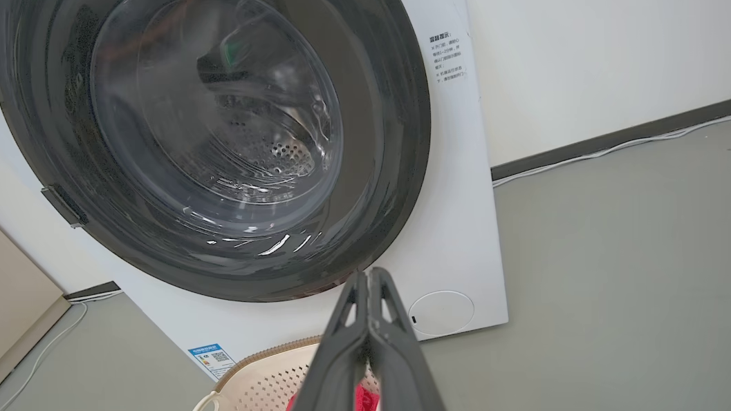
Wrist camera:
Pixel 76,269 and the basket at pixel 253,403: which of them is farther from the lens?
pixel 76,269
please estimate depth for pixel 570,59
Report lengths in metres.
0.916 m
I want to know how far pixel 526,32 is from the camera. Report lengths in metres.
0.882 m
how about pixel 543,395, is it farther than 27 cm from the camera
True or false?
true
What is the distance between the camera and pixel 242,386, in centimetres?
52.9 cm
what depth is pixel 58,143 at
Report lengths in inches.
16.4 in
